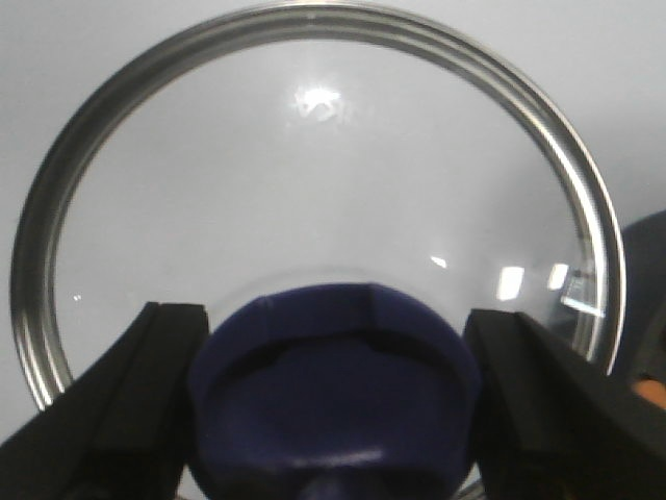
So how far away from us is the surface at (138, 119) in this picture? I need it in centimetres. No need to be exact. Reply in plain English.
The depth of the surface at (138, 119) is 25 centimetres.
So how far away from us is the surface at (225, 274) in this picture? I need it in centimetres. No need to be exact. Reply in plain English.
Relative to the camera, the surface at (225, 274) sits at a depth of 26 centimetres.
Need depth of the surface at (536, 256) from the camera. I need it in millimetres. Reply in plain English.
From the viewpoint of this photo, the surface at (536, 256) is 268 millimetres away.
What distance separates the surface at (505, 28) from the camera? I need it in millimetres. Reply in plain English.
The distance between the lens and the surface at (505, 28) is 261 millimetres.
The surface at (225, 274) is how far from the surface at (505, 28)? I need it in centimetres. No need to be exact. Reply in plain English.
The surface at (505, 28) and the surface at (225, 274) sit about 19 centimetres from each other.
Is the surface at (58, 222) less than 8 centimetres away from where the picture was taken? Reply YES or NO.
NO
